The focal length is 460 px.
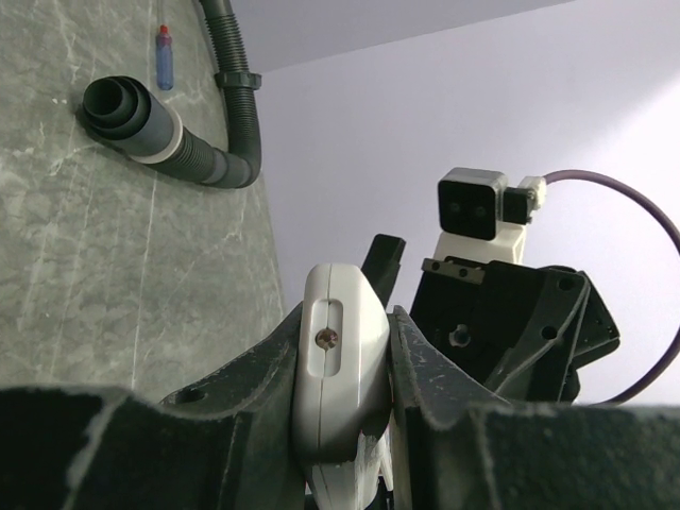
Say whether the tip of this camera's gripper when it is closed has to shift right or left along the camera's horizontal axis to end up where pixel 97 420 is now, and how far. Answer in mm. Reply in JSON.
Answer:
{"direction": "left", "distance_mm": 23}

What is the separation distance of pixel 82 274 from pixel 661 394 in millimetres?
945

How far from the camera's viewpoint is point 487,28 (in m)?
0.900

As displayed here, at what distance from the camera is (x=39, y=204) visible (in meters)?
0.307

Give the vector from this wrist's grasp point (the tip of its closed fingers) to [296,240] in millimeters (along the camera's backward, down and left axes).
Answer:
(-741, -46, 86)

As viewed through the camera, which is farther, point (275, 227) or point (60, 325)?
point (275, 227)

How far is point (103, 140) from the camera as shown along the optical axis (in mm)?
392

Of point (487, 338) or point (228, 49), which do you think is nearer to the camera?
point (487, 338)

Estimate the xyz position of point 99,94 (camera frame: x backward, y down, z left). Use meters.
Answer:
(-0.355, -0.120, 0.179)

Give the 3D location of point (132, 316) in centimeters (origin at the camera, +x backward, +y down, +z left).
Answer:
(-37.8, 4.9, 16.5)

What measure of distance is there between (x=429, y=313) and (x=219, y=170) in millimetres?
323

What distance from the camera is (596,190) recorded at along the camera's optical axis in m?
0.838

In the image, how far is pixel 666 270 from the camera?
0.818 meters

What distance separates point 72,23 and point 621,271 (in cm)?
89.0

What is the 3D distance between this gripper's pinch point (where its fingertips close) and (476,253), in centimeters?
17.7

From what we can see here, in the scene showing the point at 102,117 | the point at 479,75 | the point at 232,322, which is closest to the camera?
the point at 102,117

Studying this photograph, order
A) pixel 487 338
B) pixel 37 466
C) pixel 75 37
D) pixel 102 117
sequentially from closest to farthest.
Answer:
pixel 37 466 < pixel 487 338 < pixel 102 117 < pixel 75 37

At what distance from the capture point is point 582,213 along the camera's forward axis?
83.6 cm

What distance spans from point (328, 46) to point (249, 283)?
20.59 inches

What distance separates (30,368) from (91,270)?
0.089 meters

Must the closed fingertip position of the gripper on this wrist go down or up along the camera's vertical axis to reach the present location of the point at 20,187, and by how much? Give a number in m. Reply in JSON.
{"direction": "up", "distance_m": 0.060}

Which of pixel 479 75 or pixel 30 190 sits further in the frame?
pixel 479 75

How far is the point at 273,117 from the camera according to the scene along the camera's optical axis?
0.938 meters

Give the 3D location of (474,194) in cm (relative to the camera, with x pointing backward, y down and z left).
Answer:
(-29.1, -3.9, -8.7)

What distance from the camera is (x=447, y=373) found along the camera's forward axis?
9.5cm

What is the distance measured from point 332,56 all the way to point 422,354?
0.940 meters

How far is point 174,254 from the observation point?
472 mm
